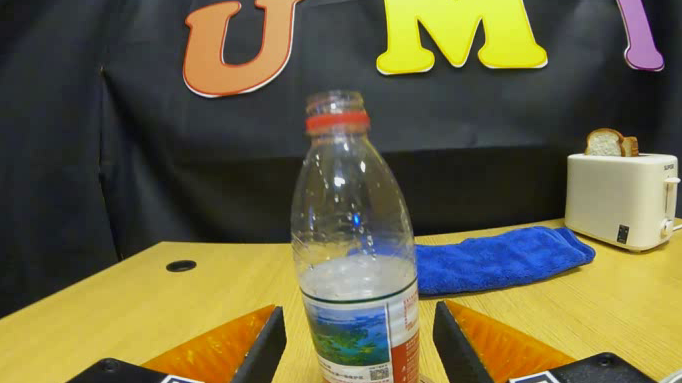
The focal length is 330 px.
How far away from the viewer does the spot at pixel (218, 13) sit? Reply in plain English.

About 563 mm.

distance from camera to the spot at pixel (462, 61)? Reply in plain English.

Somewhere near 484 mm.

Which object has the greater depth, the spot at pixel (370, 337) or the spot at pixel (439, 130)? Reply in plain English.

It would be the spot at pixel (439, 130).

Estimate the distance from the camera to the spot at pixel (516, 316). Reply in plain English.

Around 247 mm.

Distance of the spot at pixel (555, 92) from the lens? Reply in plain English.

It's about 461 mm away.

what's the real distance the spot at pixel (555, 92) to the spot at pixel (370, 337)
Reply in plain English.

Just about 581 mm.

